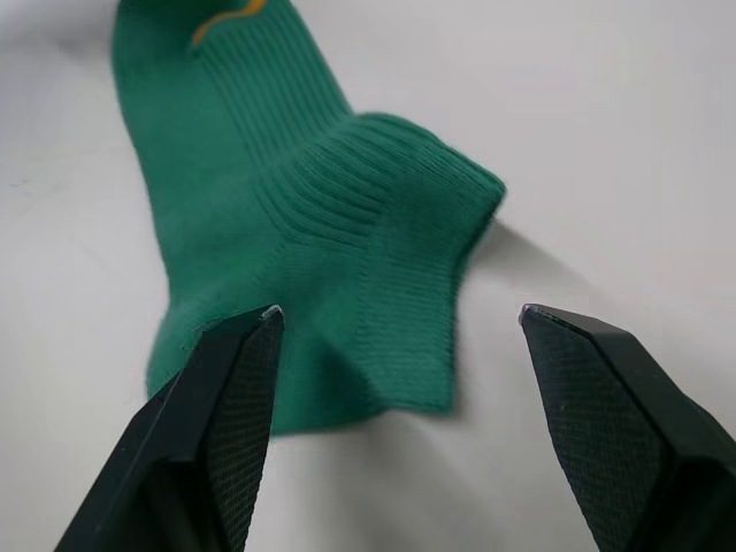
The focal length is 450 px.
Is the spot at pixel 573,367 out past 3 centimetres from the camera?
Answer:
yes
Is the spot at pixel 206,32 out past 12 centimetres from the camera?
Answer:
yes
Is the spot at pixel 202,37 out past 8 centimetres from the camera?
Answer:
yes
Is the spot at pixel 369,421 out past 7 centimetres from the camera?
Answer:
yes
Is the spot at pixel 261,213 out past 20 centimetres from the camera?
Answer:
no
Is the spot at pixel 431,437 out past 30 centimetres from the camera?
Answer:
no
